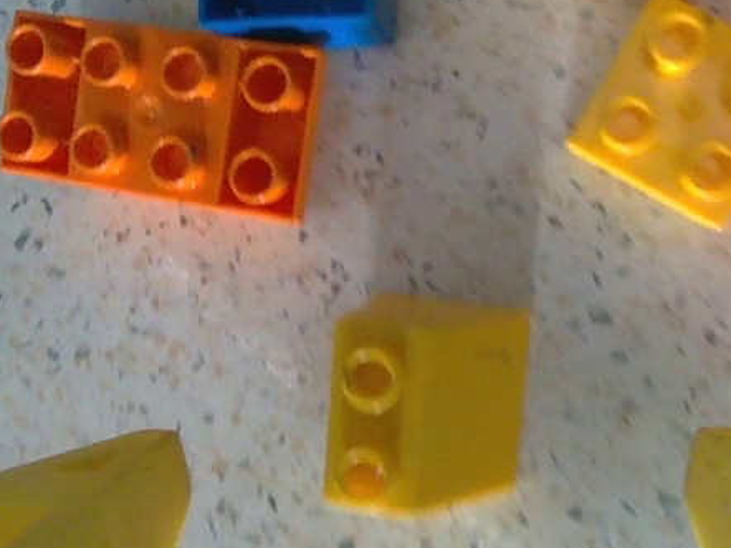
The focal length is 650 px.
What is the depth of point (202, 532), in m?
0.142
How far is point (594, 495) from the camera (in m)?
0.127
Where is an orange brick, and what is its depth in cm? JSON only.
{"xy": [194, 116], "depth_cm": 11.8}
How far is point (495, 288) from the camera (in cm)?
12.9
